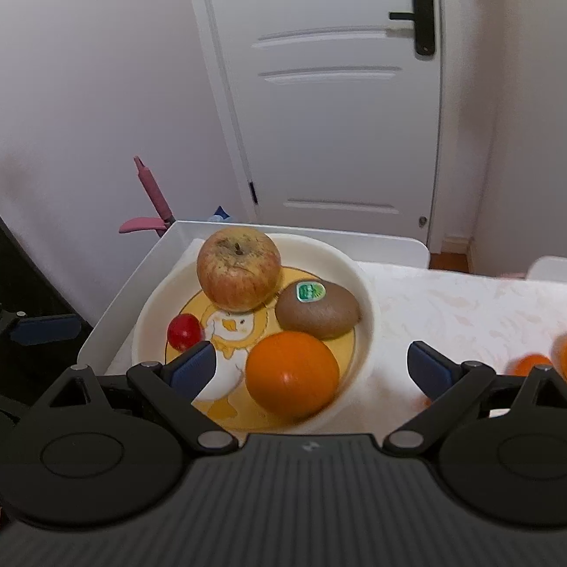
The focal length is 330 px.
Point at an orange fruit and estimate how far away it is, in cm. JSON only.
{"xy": [291, 370], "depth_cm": 18.8}
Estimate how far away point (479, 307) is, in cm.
26.0
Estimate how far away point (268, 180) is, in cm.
134.1
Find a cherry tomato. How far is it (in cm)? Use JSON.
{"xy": [185, 331], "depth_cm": 24.4}
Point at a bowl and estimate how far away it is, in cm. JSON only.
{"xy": [308, 254], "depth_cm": 29.9}
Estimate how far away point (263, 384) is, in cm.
18.5
